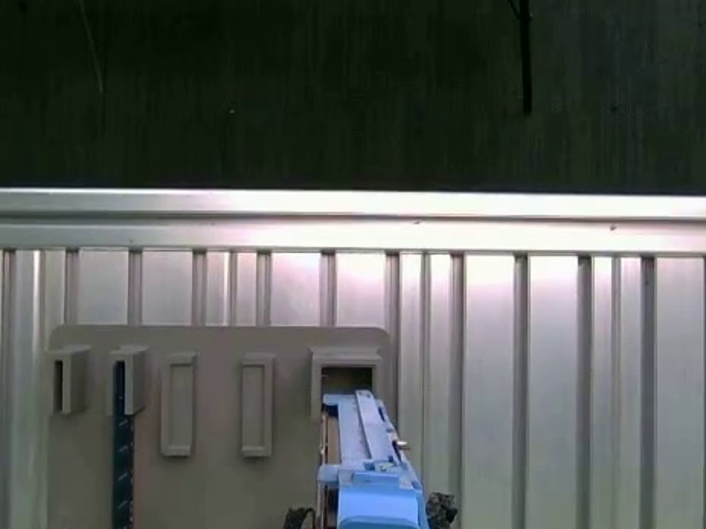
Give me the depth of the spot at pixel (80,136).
Roughly 112.0 centimeters.

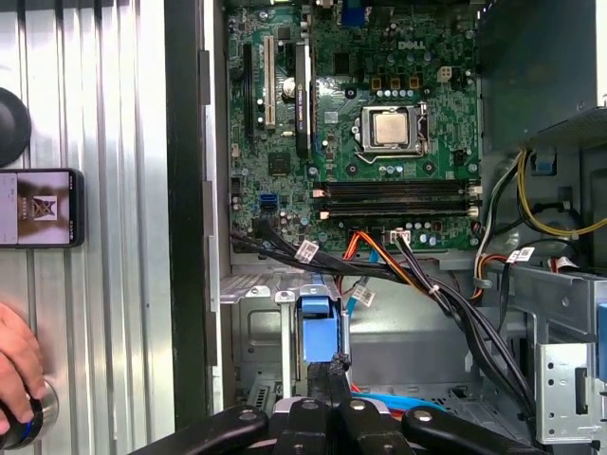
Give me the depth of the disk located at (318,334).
Roughly 22.9 centimeters.

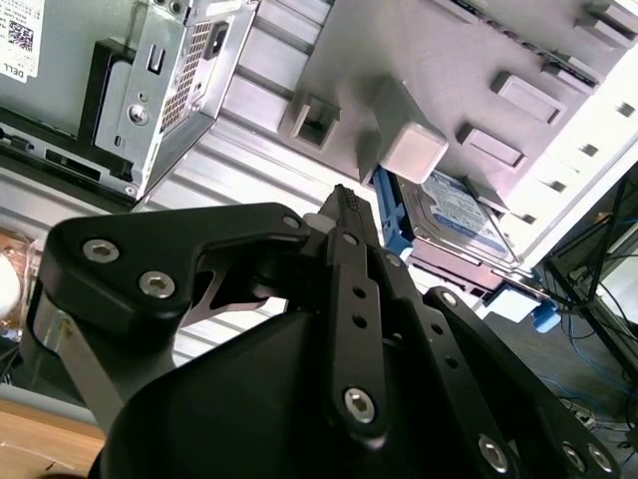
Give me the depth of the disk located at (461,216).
Roughly 28.0 centimeters.

